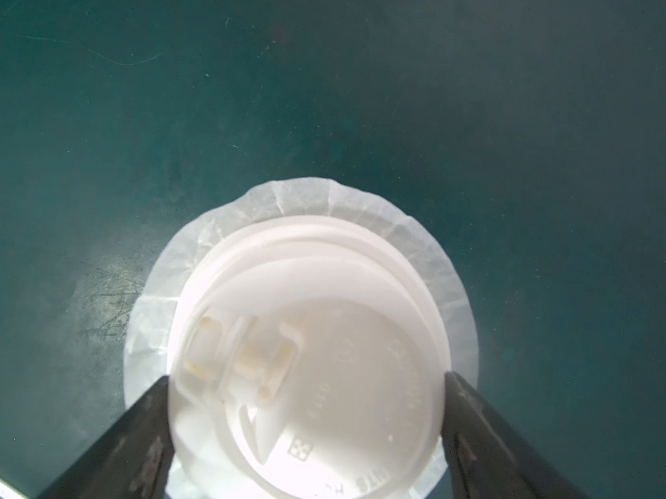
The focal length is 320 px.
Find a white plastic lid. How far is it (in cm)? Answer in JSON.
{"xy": [326, 411], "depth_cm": 8.8}
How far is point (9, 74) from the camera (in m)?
0.270
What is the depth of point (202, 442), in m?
0.085
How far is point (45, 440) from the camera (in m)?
0.274
